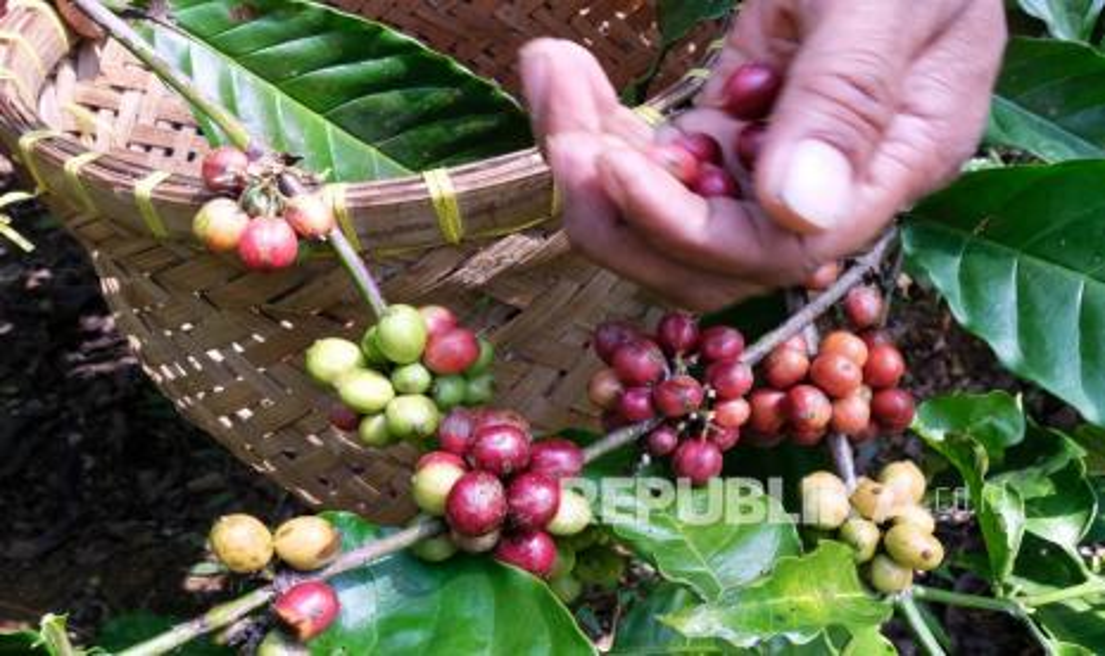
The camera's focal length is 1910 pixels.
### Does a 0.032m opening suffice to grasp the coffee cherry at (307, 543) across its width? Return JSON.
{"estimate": true}

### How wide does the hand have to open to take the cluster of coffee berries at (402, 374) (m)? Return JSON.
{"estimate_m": 0.040}

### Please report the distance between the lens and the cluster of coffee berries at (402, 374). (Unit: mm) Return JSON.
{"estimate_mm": 437}

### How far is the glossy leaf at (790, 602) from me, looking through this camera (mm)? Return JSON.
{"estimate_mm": 403}

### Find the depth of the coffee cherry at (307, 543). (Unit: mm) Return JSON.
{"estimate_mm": 399}

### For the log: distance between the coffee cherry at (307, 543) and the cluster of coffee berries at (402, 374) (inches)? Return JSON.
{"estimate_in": 2.1}

